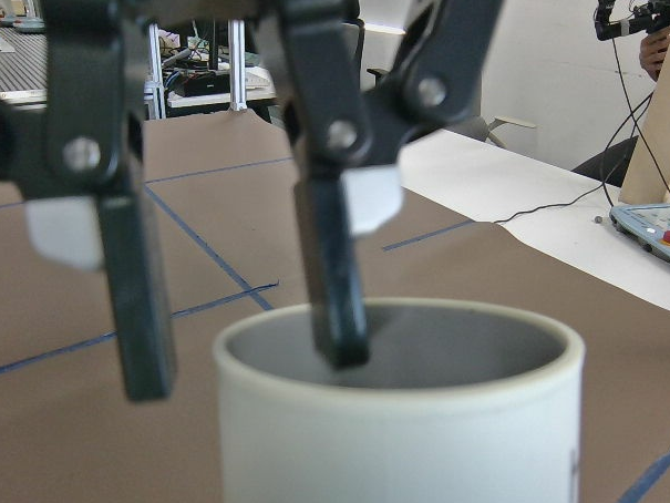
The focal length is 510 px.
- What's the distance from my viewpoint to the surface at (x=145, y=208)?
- 10.3 cm
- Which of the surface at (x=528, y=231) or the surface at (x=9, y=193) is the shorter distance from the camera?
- the surface at (x=9, y=193)
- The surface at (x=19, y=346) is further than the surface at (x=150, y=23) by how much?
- 39.0 cm
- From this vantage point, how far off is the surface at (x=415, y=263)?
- 68.8 cm
